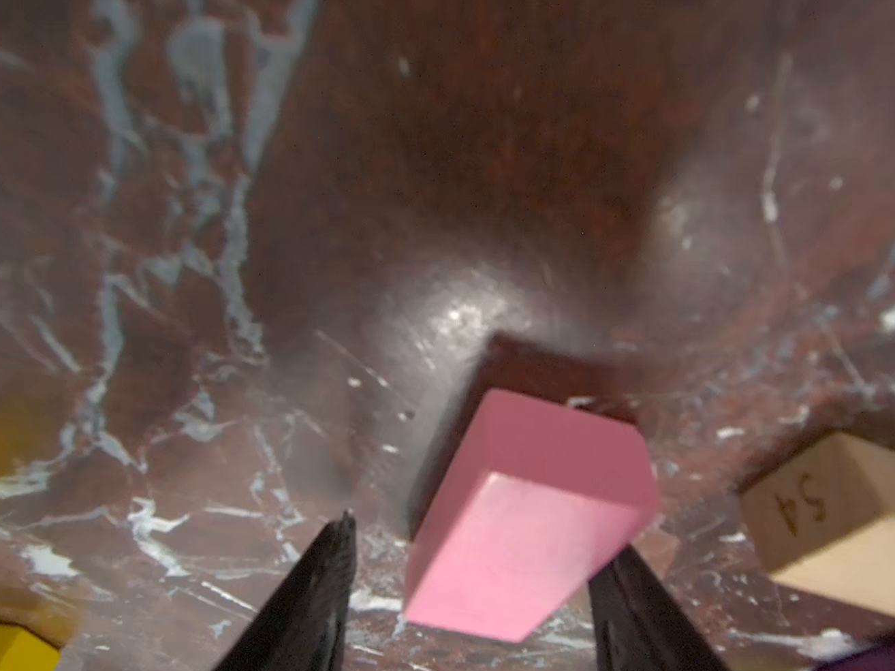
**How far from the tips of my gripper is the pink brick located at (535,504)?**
About 3.2cm.

